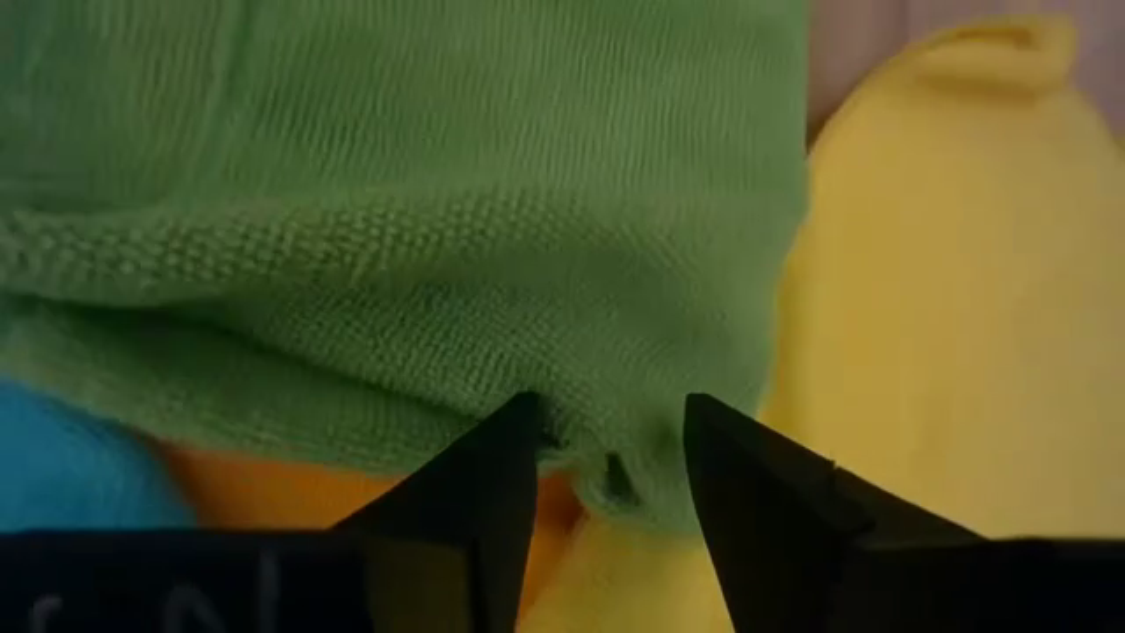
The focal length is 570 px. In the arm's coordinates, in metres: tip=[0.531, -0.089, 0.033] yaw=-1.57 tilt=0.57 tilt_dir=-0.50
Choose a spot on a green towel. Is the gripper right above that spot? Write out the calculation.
Green towel: pixel (271, 150)
Spot straight below the gripper: (619, 420)
Offset right in the image ≈ -0.067 m
Offset up in the image ≈ 0.052 m
Image right, in the arm's axes = (cos(yaw), sin(yaw)) = (cos(-1.57), sin(-1.57)) = (0.001, -1.000)
Image up, in the arm's axes = (-sin(yaw), cos(yaw)) = (1.000, 0.001)
Move = offset right × image right + offset up × image up = -0.067 × (0.001, -1.000) + 0.052 × (1.000, 0.001) = (0.052, 0.067) m
Goal = tip + move = (0.531, -0.089) + (0.052, 0.067) = (0.583, -0.022) m
Length of the move = √(0.052² + 0.067²) = 0.085 m
Lined up (within 0.02 m)? 0.085 ≥ 0.02, so no
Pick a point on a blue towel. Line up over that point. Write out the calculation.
Blue towel: pixel (83, 480)
Spot straight below the gripper: (619, 420)
Offset right in the image ≈ -0.092 m
Offset up in the image ≈ -0.009 m
Image right, in the arm's axes = (cos(yaw), sin(yaw)) = (cos(-1.57), sin(-1.57)) = (0.001, -1.000)
Image up, in the arm's axes = (-sin(yaw), cos(yaw)) = (1.000, 0.001)
Move = offset right × image right + offset up × image up = -0.092 × (0.001, -1.000) + (-0.009) × (1.000, 0.001) = (-0.009, 0.092) m
Goal = tip + move = (0.531, -0.089) + (-0.009, 0.092) = (0.522, 0.003) m
Length of the move = √((-0.009)² + 0.092²) = 0.092 m
Already lined up (within 0.02 m)? 0.092 ≥ 0.02, so no
